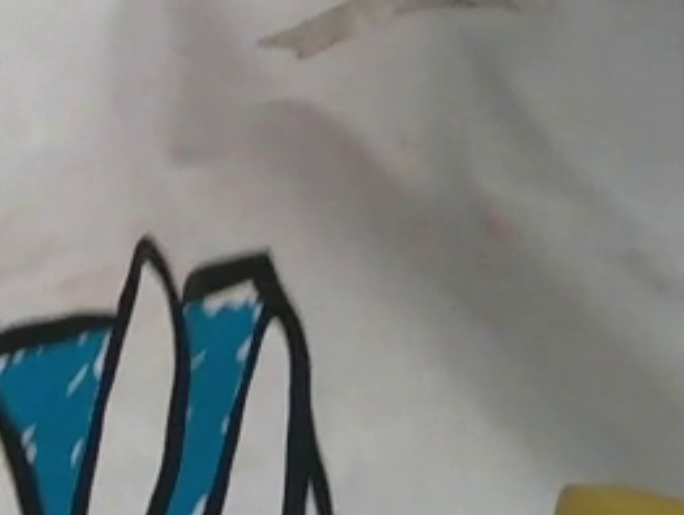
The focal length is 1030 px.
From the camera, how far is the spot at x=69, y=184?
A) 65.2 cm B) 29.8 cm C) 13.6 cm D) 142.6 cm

B

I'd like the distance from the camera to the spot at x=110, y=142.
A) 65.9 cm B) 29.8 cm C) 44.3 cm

B

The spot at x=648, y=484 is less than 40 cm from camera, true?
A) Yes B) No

A

